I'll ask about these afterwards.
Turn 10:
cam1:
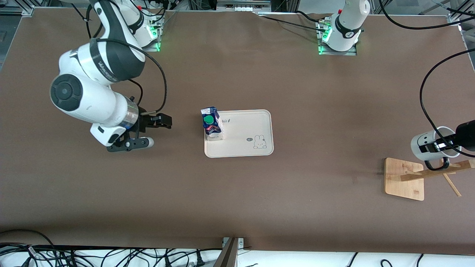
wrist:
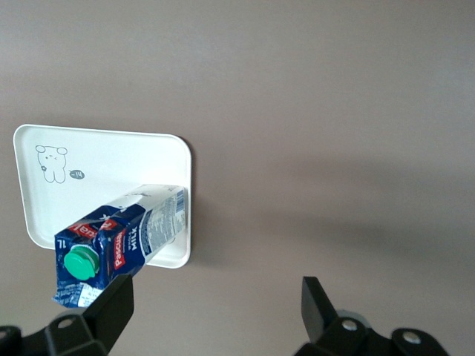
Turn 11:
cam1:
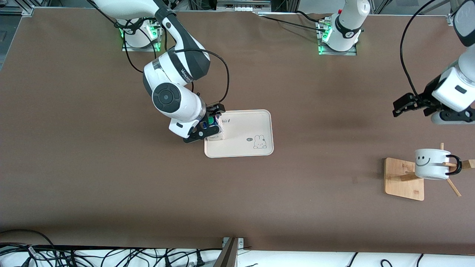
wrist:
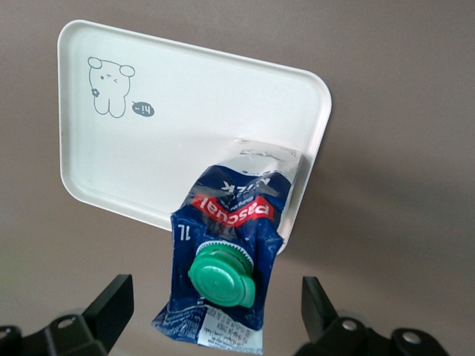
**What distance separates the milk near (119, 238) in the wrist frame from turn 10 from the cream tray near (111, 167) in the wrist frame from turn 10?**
About 20.1 centimeters.

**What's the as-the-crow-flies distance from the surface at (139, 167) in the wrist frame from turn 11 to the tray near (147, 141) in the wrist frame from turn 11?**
About 3.6 centimeters.

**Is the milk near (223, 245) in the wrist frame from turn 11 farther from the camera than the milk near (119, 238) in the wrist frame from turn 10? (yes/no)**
No.

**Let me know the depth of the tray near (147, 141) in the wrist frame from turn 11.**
About 34.7 centimeters.

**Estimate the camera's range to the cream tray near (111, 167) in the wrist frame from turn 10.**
About 46.1 centimeters.

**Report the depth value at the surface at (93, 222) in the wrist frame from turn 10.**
About 31.6 centimeters.

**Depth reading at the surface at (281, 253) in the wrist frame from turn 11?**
About 35.7 centimeters.

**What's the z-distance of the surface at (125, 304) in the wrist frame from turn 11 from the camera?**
About 14.1 centimeters.

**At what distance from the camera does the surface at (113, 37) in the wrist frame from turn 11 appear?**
About 31.4 centimeters.

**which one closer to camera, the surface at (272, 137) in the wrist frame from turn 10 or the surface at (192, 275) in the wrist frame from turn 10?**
The surface at (272, 137) in the wrist frame from turn 10.

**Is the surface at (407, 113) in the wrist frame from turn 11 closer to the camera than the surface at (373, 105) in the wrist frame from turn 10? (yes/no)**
Yes.

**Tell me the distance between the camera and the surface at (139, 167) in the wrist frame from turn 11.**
About 36.1 centimeters.

